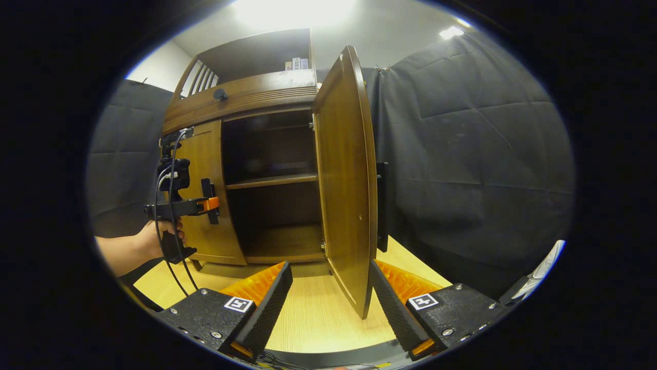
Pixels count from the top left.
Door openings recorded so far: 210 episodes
(1) depth of the shoe cabinet at (246,103)
Solution: roughly 14.1 inches
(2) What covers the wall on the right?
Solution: Dark fabric sheeting
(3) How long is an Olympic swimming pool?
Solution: An Olympic swimming pool is 50 metres long.
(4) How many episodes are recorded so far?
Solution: 210 episodes
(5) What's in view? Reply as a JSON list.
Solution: ["wooden cabinet", "open cabinet door", "dark curtains", "hand", "hand-held gripper", "black cables", "gripper jaws", "ceiling light"]
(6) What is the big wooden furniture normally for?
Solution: It is normally used for storing things on shelves behind its doors.
(7) Please tell me the depth of pixel (368,136) as seen from the camera.
Solution: roughly 6.2 inches
(8) What's the camera depth reading for pixel (458,197)?
Solution: roughly 22.9 inches
